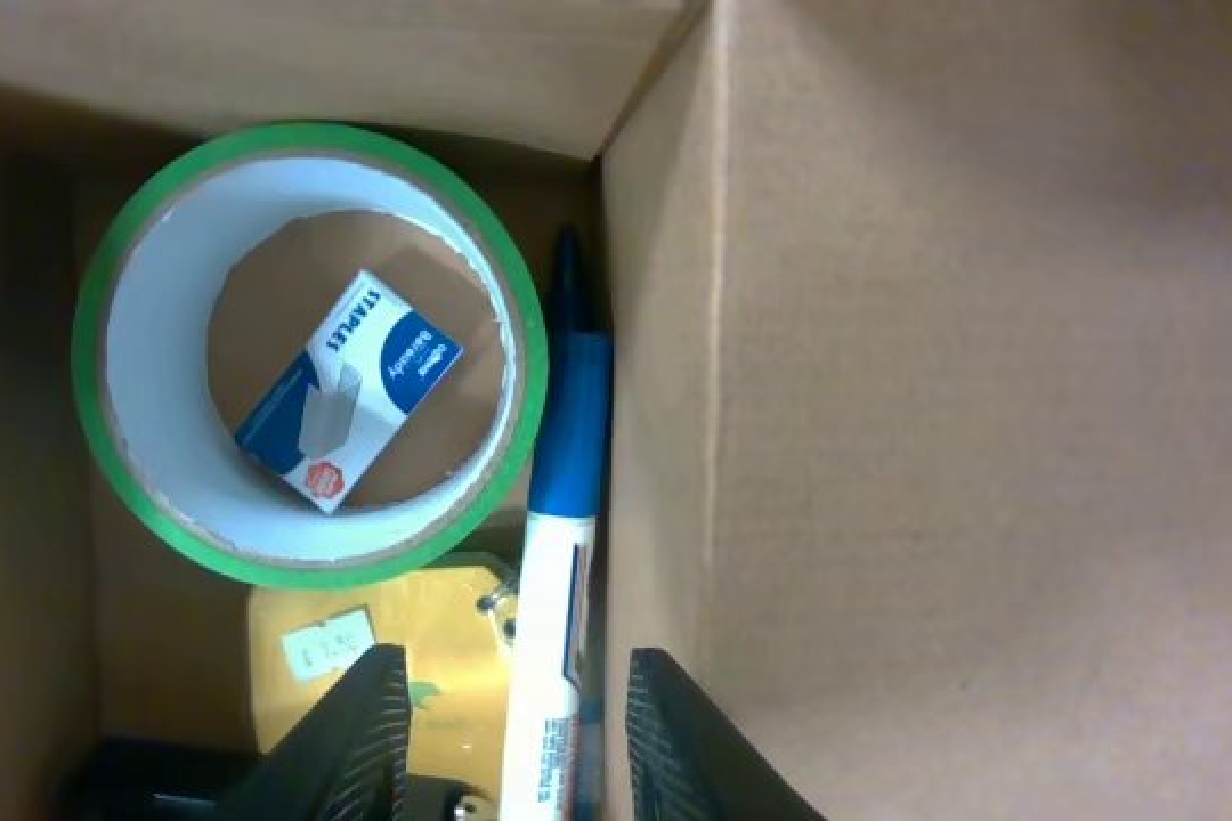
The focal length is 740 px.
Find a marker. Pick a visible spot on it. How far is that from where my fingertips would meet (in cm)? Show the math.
Where the fingertips would meet: pixel (519, 680), depth ≈ 9.5 cm
Marker: pixel (564, 493), depth ≈ 15.4 cm
Forward = object depth − fingertip depth = 15.4 − 9.5 = 5.9 cm
Right of the fingertips ≈ 0.9 cm
Down from the fingertips ≈ -1.7 cm
Straight-line distance = √(forward² + right² + down²) = √(5.9² + 0.9² + (-1.7)²) = 6.2 cm
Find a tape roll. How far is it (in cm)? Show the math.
Pixel: (277, 174)
Edges: (74, 355), (546, 355)
Apparent span = 546 − 74 = 472 px
Real span ≈ 9.0 cm
Distance = focal length × real span / apparent span = 740 × 9.0 / 472 = 14.1 cm
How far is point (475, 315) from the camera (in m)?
0.183
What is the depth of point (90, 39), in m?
0.105
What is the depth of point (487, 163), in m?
0.164
